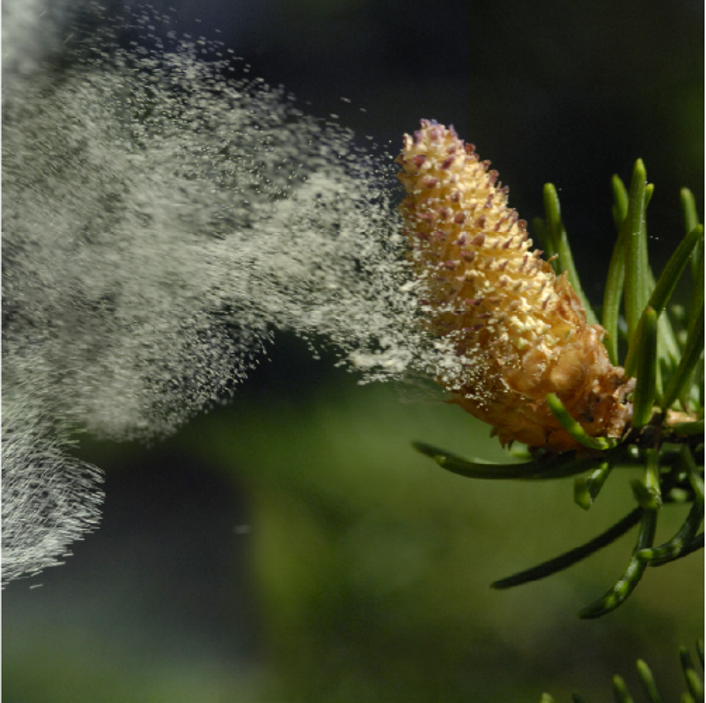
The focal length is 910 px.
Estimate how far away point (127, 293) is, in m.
0.08
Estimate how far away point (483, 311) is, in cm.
6.0
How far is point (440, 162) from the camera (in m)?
0.06
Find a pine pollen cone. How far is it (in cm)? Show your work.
Location: (501, 302)
Endpoints: (408, 137), (582, 449)
Span in the image = sqrt((582 - 408)^2 + (449 - 137)^2) = 357 px
Actual span: about 2.4 cm
Depth = focal length * actual span / span in the image = 910 * 2.4 / 357 = 6.1 cm
